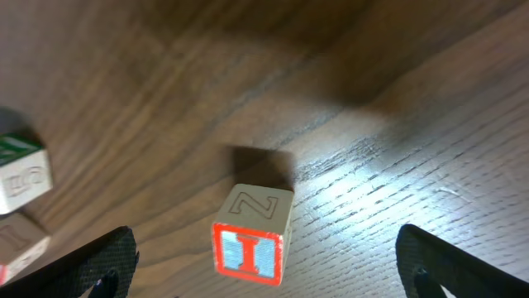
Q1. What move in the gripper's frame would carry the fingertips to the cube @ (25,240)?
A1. left by 6.5 inches, down by 2.6 inches and forward by 2.7 inches

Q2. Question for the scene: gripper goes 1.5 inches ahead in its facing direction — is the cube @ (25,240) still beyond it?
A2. yes

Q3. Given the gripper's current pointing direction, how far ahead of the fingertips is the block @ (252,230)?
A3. 0.4 inches

